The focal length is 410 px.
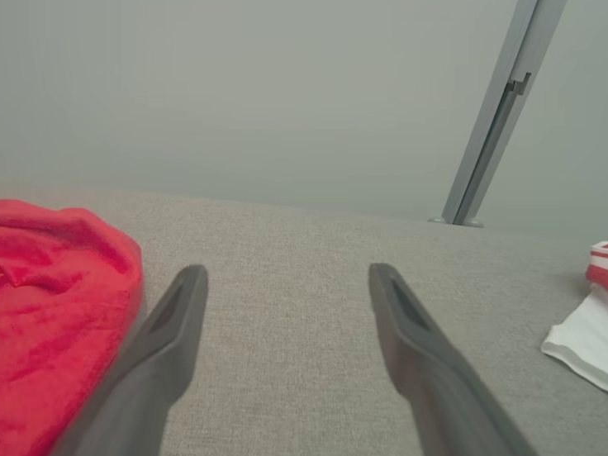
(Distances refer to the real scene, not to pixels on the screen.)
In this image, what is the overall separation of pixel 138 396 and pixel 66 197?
1.262 ft

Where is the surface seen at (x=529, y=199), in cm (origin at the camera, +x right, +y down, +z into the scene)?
(40.9, -5.2, 74.6)

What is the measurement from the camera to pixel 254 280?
0.286 metres

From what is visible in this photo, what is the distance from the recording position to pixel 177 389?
0.078 m

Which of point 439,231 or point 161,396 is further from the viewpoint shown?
point 439,231

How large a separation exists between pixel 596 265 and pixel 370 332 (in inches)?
7.87

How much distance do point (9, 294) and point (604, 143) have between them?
840 mm

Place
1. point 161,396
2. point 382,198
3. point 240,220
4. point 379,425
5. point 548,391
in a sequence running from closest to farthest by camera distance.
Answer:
point 161,396 → point 379,425 → point 548,391 → point 240,220 → point 382,198

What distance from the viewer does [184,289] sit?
91mm

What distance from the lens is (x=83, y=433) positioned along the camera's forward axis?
5.9 centimetres

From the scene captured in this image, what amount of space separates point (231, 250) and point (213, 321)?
0.084 meters

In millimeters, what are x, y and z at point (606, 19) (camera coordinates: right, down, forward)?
(441, -305, 599)

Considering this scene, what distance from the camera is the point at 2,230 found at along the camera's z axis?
0.781ft

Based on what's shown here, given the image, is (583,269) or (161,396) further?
(583,269)

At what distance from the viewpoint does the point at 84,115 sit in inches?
24.40

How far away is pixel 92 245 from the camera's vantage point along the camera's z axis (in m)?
0.238

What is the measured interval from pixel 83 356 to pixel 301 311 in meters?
0.131

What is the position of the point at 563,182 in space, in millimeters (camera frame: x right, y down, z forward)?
(459, -81, 728)

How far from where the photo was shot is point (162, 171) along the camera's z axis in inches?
26.48

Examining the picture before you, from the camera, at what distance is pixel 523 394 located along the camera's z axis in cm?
22.6

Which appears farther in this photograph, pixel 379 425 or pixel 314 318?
pixel 314 318

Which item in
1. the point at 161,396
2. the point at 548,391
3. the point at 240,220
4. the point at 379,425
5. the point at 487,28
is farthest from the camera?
the point at 487,28

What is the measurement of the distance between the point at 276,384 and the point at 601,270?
0.880 ft
